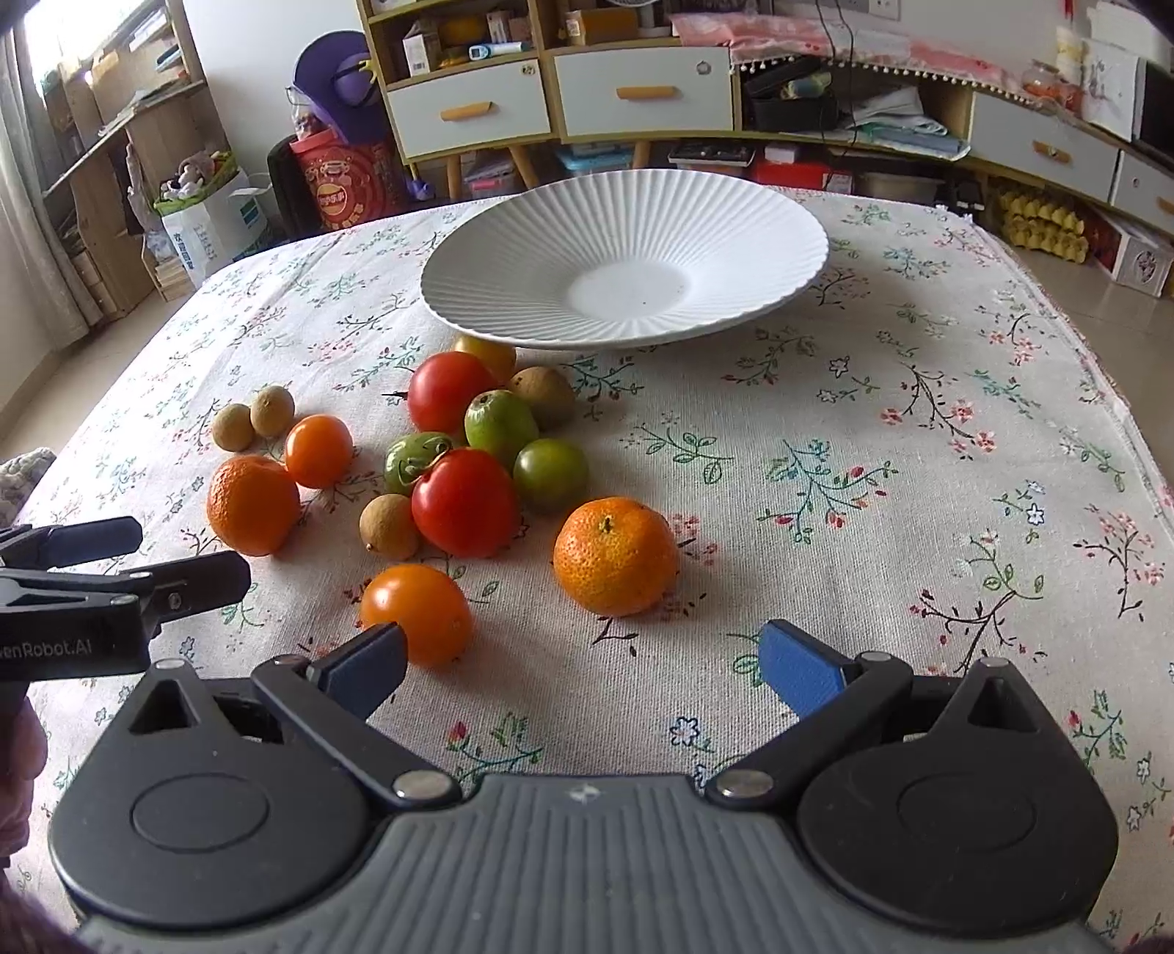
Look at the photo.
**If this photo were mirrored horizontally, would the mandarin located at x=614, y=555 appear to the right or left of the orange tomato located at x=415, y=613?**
left

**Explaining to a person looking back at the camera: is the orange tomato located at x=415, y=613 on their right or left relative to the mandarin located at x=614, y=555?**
right

